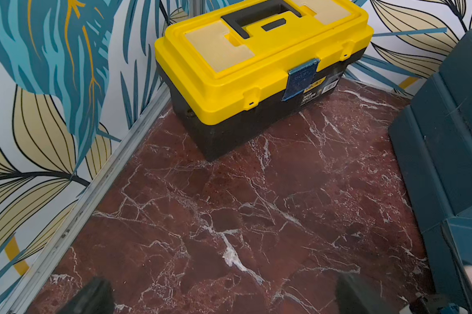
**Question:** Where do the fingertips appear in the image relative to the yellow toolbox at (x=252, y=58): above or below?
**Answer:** below

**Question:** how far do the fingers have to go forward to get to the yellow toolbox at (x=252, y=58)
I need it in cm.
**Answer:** 32.3

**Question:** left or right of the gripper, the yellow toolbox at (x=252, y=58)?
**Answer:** right

